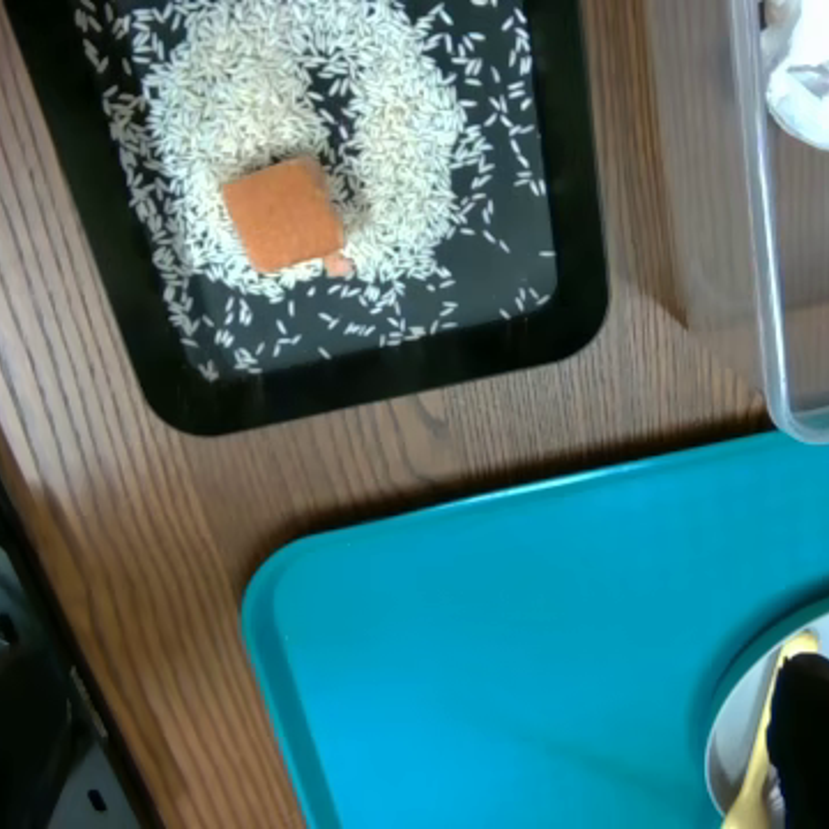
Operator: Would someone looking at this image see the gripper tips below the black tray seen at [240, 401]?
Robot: yes
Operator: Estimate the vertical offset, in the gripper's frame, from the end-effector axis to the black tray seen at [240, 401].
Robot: down: 2.6 in
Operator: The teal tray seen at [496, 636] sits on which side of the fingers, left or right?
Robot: right
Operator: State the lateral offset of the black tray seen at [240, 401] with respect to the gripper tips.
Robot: left: 3.1 in
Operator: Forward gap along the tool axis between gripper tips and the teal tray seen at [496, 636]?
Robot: 9.1 in
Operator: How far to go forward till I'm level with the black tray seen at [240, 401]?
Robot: 8.8 in
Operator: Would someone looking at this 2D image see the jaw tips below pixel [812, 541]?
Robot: yes
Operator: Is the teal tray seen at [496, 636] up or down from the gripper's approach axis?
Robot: down
